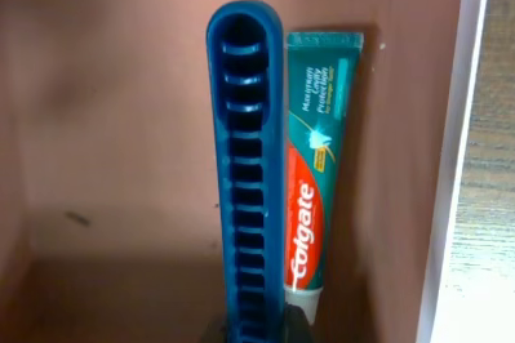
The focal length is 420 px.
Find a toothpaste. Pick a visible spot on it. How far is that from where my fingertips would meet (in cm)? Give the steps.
Where the fingertips would meet: at (238, 334), depth ≈ 9.5 cm
Toothpaste: at (324, 52), depth ≈ 19.2 cm
Forward = object depth - fingertip depth = 19.2 - 9.5 = 9.7 cm
Right of the fingertips ≈ 4.0 cm
Down from the fingertips ≈ -9.4 cm
Distance = √(forward² + right² + down²) = √(9.7² + 4.0² + (-9.4)²) = 14.1 cm
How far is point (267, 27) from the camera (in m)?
0.063
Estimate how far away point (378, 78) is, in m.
0.202
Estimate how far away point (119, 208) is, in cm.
23.2
